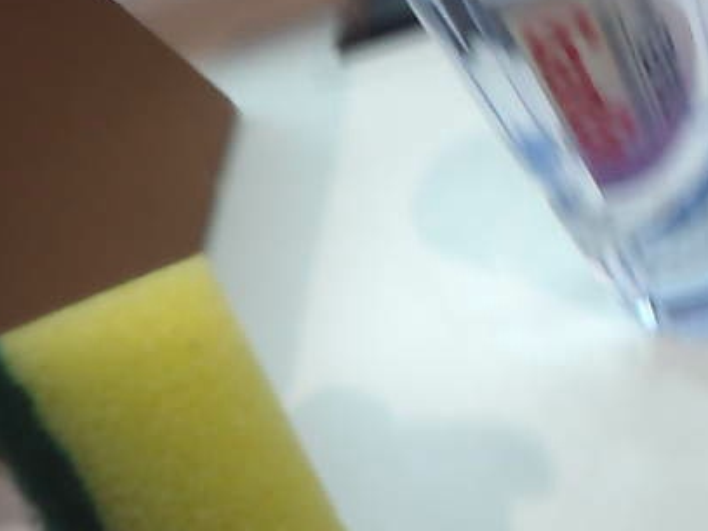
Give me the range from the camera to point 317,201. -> The camera is separated from point 317,201 by 42.5 centimetres.
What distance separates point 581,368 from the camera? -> The range from the camera to point 581,368 is 30.5 centimetres.
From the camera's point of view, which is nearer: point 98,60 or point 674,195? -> Of point 98,60 and point 674,195, the lower depth value goes to point 674,195.
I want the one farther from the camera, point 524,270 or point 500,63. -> Looking at point 524,270 and point 500,63, the one further back is point 524,270.
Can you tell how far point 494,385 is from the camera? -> Point 494,385 lies at roughly 32.2 centimetres from the camera.
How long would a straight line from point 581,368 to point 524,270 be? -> Going straight from point 581,368 to point 524,270 covers 5.4 centimetres.
